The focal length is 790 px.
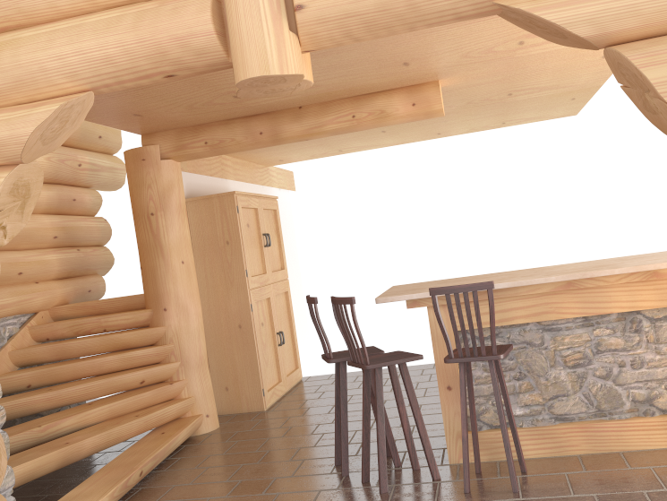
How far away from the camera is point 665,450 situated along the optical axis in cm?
543

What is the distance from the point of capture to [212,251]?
28.3ft

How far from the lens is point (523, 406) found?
5731 millimetres

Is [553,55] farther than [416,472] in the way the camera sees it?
Yes

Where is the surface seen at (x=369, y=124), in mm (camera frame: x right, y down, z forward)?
(336, -1196, 7535)

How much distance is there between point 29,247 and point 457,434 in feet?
15.3

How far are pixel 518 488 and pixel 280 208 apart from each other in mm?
8428

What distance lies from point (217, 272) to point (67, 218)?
1.73 metres

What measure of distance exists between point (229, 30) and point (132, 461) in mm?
3673

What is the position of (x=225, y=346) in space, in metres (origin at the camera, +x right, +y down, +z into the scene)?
(-1.19, 1.05, 8.65)

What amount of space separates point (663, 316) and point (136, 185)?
16.2 feet

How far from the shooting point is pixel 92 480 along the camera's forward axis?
5818 mm

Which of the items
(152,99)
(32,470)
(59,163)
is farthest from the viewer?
(59,163)

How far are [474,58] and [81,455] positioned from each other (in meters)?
4.49

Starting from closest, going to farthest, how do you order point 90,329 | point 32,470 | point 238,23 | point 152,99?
point 238,23
point 32,470
point 152,99
point 90,329

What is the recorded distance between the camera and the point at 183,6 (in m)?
4.27

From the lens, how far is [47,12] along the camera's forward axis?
451 centimetres

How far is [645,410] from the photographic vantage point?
555 cm

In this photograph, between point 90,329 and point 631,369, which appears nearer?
point 631,369

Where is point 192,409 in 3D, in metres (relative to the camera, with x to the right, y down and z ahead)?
(-1.40, 1.57, 7.82)

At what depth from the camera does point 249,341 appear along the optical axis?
8.60m

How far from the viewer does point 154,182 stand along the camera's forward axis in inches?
308

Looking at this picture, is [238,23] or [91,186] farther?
[91,186]
